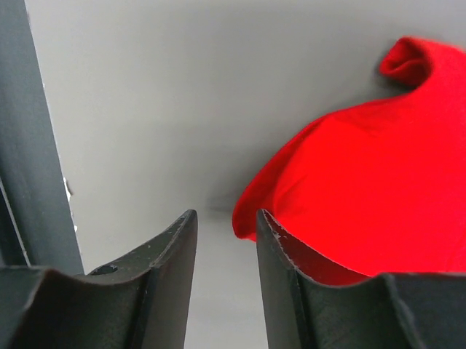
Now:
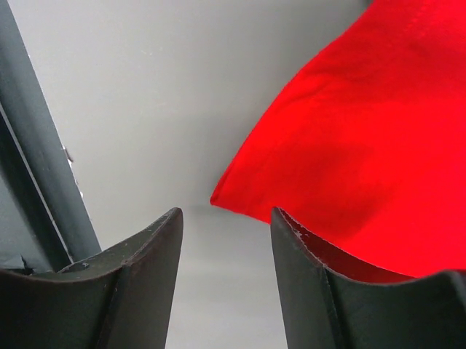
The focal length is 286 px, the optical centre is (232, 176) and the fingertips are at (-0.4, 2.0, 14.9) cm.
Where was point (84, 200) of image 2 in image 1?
[77, 233]
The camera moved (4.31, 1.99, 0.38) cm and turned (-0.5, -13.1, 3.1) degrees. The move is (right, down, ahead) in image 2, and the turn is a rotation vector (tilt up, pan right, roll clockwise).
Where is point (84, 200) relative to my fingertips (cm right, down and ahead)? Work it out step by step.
Match in image 1: (77, 233)
Lens distortion: small
With the camera's turn undone = (77, 233) rotated by (0.5, 13.1, -3.1) degrees = (156, 231)
Shift in x = 156 - 84 = 72 px
Pixels from centre = 156 - 232 = -76 px
Depth = (focal length * move right - pixels from centre * move ahead) / shift = (286 * 4.31 - (-76) * 0.38) / 72 = (1232.66 - (-28.88)) / 72 = 1261.54 / 72 = 17.5 cm
Right of the camera = (x - centre x) * depth / focal length = (84 - 232) * 17.5 / 286 = -9.1 cm
Down from the camera = (y - centre y) * depth / focal length = (200 - 176) * 17.5 / 286 = 1.5 cm
Offset = (right, down, depth) - fingertips = (-9.1, 1.5, 17.5) - (-0.4, 2.0, 14.9) = (-8.7, -0.5, 2.6) cm
Is that point where the fingertips would close? no
